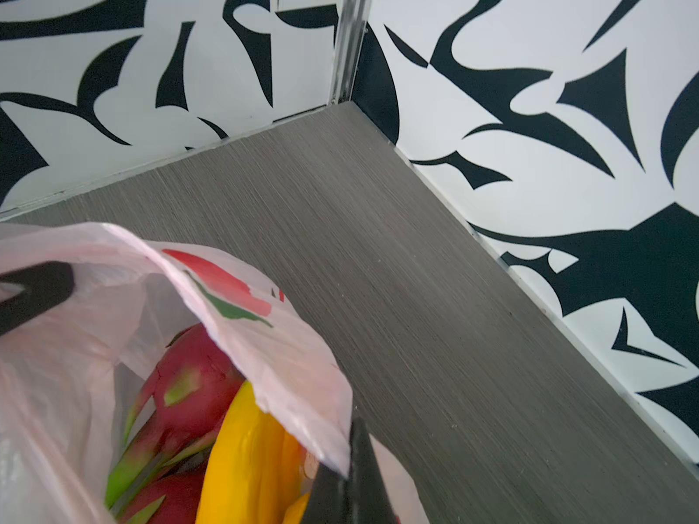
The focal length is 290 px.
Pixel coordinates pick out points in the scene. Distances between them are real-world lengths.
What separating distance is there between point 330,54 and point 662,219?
1.724 ft

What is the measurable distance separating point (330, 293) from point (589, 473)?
0.355 metres

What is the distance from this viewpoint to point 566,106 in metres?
0.336

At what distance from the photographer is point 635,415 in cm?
37.6

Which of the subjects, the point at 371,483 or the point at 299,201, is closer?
the point at 371,483

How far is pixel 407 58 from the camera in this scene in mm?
463

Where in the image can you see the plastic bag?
(51, 408)

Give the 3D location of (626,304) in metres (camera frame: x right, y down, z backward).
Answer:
(0.351, 0.050, -0.371)

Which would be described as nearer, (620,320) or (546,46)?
(546,46)

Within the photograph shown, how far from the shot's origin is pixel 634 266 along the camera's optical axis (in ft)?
1.144

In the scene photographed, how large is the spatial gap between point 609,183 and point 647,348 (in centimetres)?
20.7

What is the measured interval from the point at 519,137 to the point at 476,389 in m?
0.307

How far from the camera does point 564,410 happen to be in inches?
14.19

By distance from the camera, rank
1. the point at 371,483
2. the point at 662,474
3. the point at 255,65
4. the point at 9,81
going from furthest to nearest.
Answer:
the point at 255,65 > the point at 662,474 > the point at 9,81 > the point at 371,483

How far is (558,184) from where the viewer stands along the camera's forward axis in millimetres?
375

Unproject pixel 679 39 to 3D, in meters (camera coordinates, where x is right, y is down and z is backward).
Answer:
(0.288, -0.182, -0.258)

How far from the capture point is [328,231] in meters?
0.412

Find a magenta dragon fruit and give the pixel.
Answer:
(192, 385)

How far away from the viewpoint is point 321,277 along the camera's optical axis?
379mm
